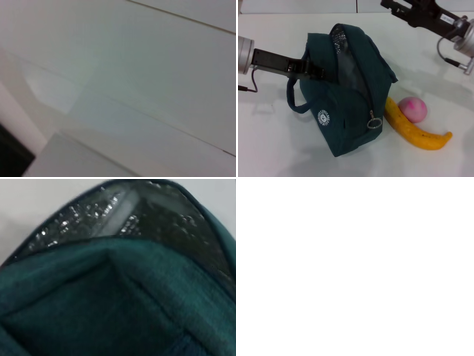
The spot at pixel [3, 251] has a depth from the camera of 0.316 m.
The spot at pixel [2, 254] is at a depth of 0.314 m.
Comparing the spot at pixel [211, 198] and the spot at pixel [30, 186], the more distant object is the spot at pixel [211, 198].
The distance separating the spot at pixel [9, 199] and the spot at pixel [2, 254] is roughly 0.056 m.
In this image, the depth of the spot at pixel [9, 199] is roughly 0.343 m.
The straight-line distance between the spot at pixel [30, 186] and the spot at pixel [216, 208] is 0.386 m.
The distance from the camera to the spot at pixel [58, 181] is 0.399 m.
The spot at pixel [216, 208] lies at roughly 0.662 m from the camera.
